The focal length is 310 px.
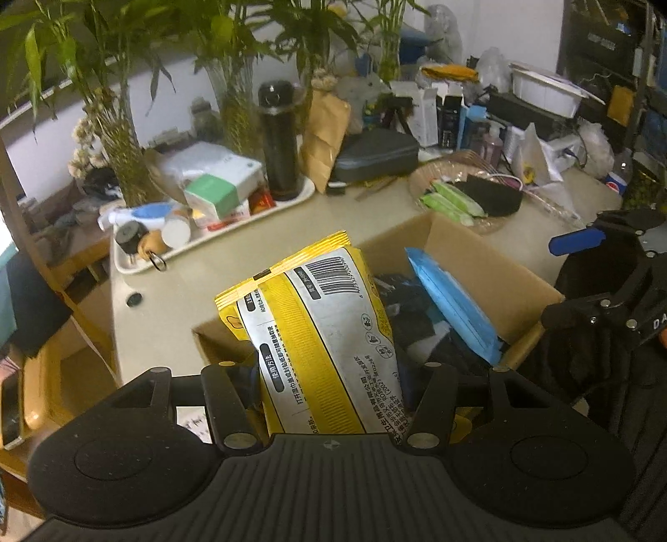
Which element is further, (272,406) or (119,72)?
(119,72)

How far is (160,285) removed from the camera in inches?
18.37

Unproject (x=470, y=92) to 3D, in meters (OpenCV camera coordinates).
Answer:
(0.435, -0.579, 0.767)

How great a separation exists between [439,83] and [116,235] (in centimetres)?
93.7

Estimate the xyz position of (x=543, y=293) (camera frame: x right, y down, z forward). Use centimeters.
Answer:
(19.5, 1.4, 23.6)

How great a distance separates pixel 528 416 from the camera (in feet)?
0.20

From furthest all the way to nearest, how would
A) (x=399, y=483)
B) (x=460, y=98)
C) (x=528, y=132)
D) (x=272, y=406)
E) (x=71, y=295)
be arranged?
(x=71, y=295)
(x=460, y=98)
(x=528, y=132)
(x=272, y=406)
(x=399, y=483)

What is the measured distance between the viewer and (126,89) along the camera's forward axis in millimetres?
420

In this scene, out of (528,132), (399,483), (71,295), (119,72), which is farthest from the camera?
(71,295)

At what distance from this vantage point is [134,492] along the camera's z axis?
0.04 metres

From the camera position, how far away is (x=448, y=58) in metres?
1.09

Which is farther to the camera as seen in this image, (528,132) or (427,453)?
(528,132)

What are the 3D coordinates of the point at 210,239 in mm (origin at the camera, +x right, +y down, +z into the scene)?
(-223, -70, 539)

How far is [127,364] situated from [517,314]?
499 mm

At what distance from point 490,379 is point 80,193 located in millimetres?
1175

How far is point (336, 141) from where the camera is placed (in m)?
0.57

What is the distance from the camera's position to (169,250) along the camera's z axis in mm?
498

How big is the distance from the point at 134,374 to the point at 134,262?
23.5cm

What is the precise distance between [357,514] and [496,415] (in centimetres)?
4.4

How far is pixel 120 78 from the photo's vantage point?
1.267 feet

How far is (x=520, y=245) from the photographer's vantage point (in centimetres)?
51.5

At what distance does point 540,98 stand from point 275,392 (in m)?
0.91

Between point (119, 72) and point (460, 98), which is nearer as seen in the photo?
point (119, 72)
